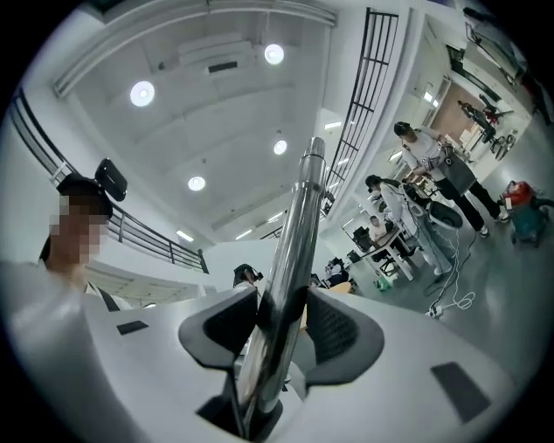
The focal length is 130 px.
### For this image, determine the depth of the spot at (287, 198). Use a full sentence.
From the lens, the spot at (287, 198) is about 8.44 m away.

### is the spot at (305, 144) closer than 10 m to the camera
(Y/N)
Y

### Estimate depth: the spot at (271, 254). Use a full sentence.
Judging by eye, the spot at (271, 254) is 4.28 m from the camera.

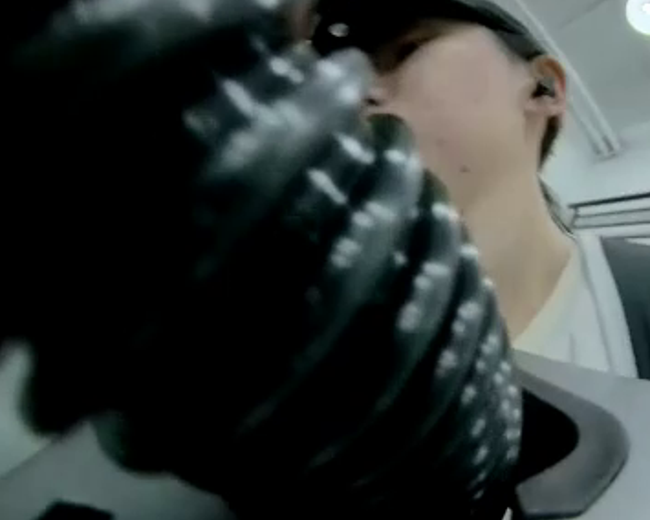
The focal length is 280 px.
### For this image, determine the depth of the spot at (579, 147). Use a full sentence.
From the lens, the spot at (579, 147) is about 2.53 m away.

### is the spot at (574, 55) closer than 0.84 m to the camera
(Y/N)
N

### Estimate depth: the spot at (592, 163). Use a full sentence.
Judging by eye, the spot at (592, 163) is 2.56 m from the camera.

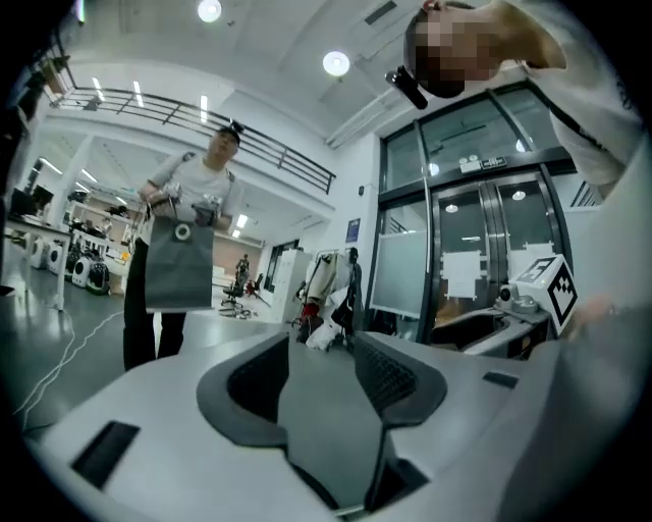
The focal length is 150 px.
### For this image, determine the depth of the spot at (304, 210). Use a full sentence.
From the lens, the spot at (304, 210) is about 3.30 m away.

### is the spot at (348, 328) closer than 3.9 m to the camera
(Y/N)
Y

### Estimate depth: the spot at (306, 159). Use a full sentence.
Judging by eye, the spot at (306, 159) is 3.32 m from the camera.

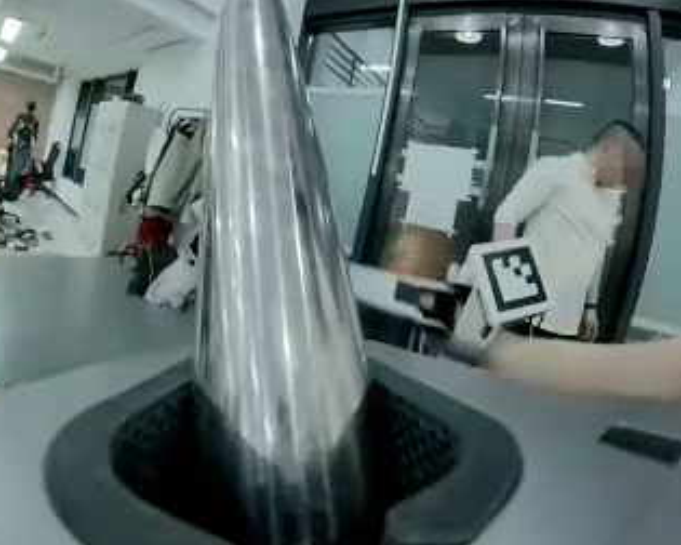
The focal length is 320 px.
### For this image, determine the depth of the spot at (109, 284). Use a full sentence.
From the lens, the spot at (109, 284) is about 2.29 m away.

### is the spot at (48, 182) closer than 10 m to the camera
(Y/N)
Y

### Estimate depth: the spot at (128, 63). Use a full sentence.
Judging by eye, the spot at (128, 63) is 3.59 m from the camera.

